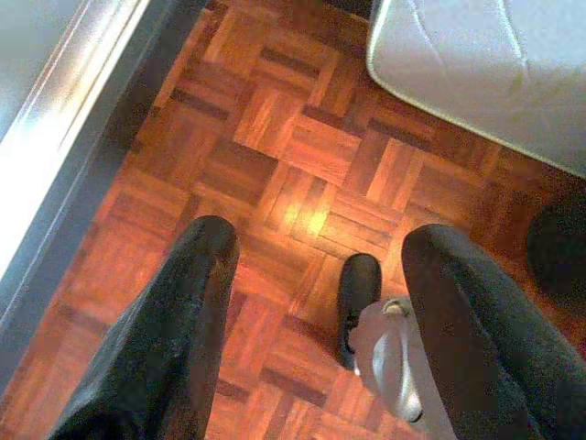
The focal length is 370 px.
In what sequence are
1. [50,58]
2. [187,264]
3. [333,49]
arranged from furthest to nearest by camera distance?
[333,49] > [50,58] > [187,264]

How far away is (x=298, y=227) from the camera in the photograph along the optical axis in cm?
66.6

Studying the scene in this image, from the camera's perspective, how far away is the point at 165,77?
702 millimetres

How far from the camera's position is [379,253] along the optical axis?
660 millimetres

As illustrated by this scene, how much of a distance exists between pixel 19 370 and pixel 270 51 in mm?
720

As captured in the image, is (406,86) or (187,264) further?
(406,86)

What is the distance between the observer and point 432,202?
0.67m

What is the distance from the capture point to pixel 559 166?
661 millimetres

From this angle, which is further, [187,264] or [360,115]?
[360,115]

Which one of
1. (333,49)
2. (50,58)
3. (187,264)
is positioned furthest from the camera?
(333,49)

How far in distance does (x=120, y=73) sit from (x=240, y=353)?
1.695 ft

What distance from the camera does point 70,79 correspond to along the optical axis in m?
0.59

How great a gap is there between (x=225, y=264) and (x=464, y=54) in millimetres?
531

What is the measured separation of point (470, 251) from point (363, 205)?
1.955ft

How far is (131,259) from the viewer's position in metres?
0.66

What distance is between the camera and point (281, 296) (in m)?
0.65

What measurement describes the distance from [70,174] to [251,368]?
17.12 inches

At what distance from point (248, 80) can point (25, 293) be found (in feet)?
1.72

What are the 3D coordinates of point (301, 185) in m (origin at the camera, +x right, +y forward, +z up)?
(0.008, 0.676, 0.062)

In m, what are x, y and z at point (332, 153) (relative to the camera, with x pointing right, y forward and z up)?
(0.065, 0.682, 0.121)

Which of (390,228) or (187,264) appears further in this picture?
(390,228)

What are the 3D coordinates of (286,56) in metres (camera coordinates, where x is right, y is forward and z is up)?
(-0.021, 0.705, 0.309)

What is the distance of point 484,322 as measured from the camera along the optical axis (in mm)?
65
